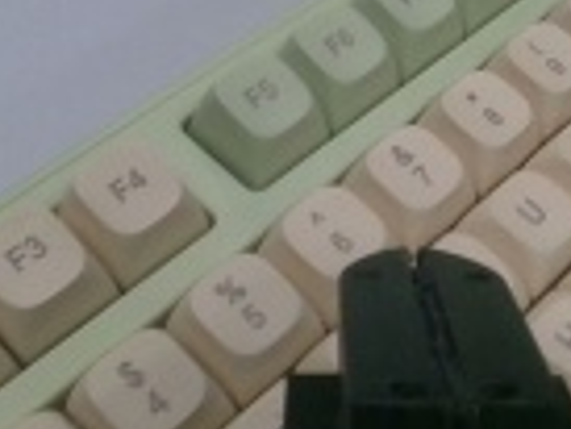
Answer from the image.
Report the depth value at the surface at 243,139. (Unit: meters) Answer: 0.152 m
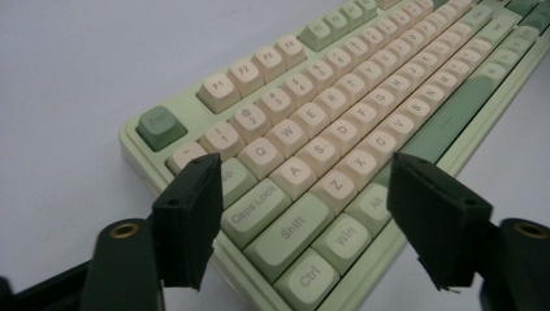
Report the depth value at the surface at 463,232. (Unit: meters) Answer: 0.064 m
